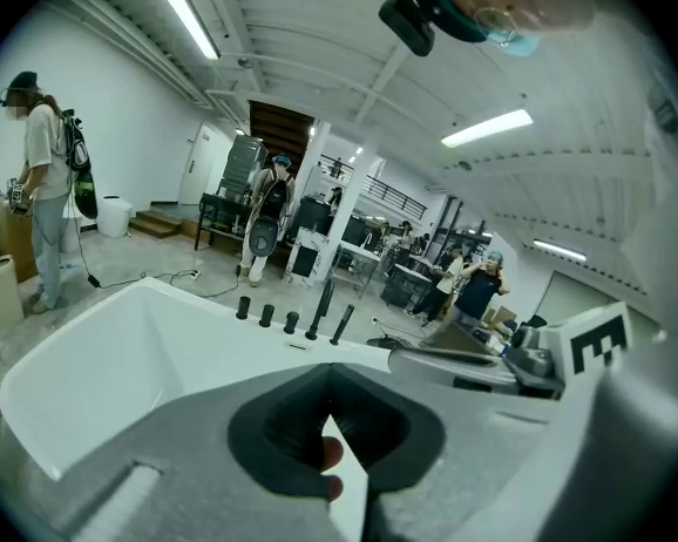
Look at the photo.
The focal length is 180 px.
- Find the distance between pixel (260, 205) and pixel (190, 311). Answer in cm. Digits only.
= 154
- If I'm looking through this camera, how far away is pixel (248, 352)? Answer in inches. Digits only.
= 25
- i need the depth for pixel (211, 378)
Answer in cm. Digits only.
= 61
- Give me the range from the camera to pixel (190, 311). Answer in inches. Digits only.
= 22
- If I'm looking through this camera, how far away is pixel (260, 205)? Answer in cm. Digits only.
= 180
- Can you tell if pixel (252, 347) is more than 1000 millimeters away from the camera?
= nope
